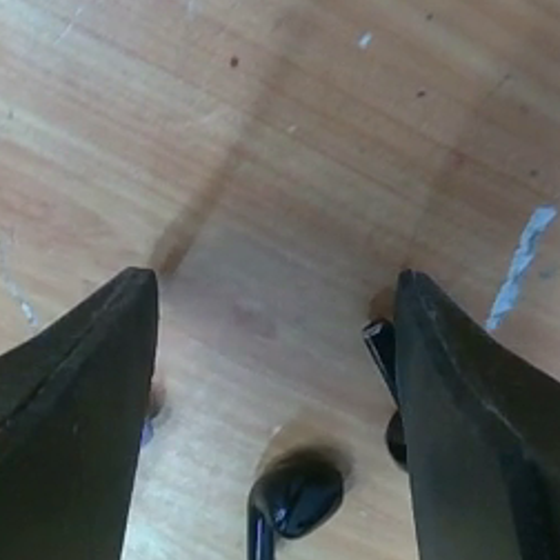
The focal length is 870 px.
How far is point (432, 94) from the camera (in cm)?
13.4
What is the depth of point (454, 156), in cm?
13.9
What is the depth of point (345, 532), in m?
0.18
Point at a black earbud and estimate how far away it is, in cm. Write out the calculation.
Position in the image: (296, 498)
Endpoints: (262, 472), (312, 532)
Span in the image = sqrt((312 - 262)^2 + (532 - 472)^2) = 78 px
Real span ≈ 1.5 cm
Distance = focal length * real span / span in the image = 870 * 1.5 / 78 = 16.7 cm
